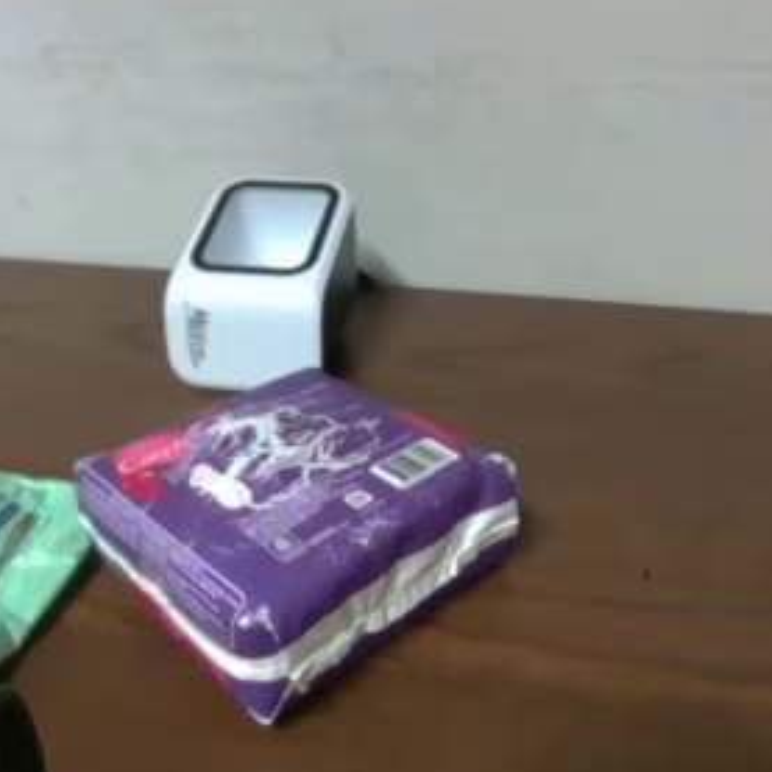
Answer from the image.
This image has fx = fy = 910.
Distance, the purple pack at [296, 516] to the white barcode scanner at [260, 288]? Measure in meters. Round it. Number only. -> 0.20
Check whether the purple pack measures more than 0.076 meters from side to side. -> Yes
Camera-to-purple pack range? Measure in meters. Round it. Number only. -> 0.31
